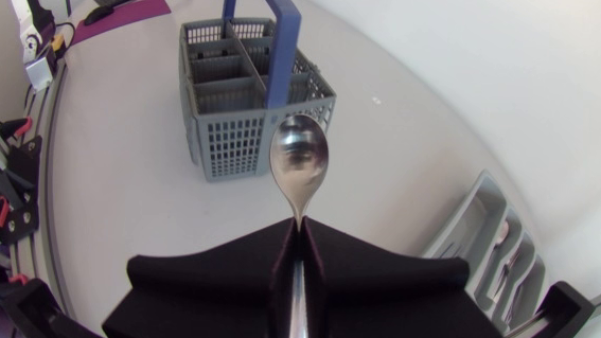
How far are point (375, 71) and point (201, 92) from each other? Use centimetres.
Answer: Estimated: 48.0cm.
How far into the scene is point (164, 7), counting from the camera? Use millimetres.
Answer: The depth is 560mm.
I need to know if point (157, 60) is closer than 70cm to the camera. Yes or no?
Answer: yes
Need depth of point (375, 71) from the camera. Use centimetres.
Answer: I'd estimate 56.6cm.
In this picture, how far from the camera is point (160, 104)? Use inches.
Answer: Estimated at 13.4in.
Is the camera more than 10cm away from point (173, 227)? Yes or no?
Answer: yes
